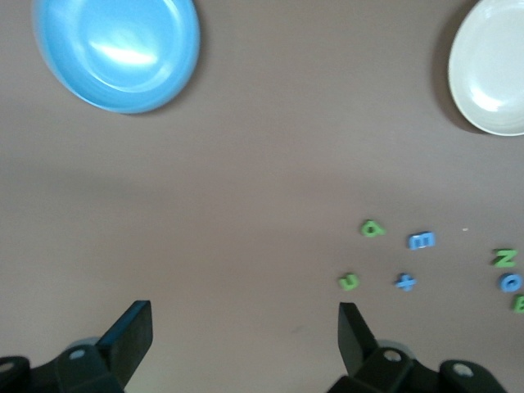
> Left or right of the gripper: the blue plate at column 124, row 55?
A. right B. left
B
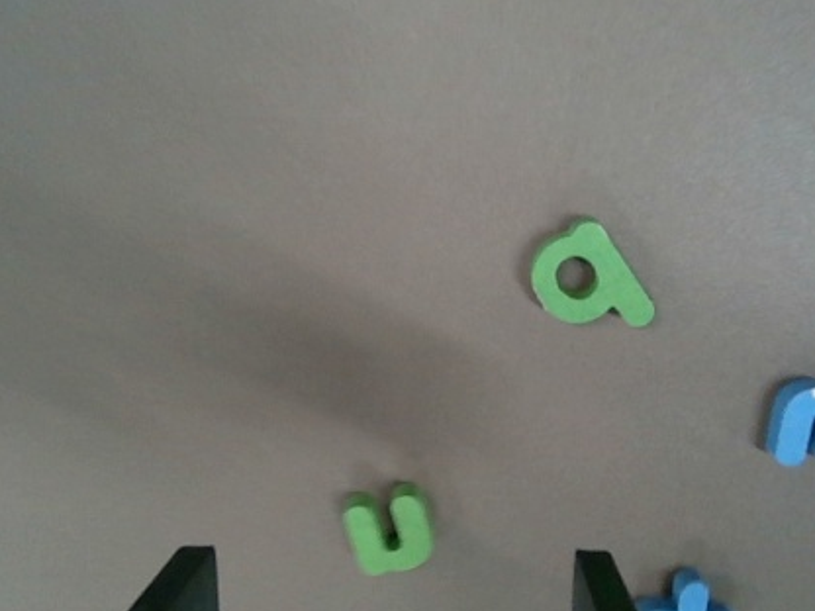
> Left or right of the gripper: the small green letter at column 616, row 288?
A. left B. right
B
